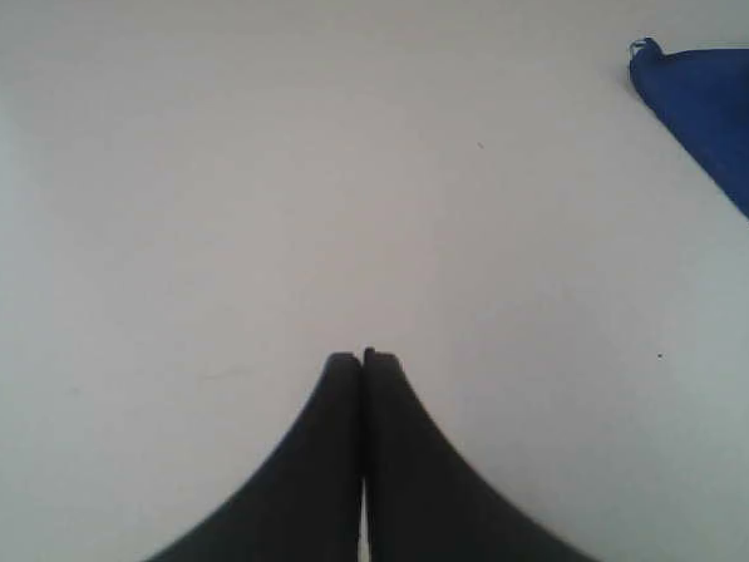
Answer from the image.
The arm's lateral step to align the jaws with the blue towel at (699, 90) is 238mm right.
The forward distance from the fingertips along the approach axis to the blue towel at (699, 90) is 337mm.
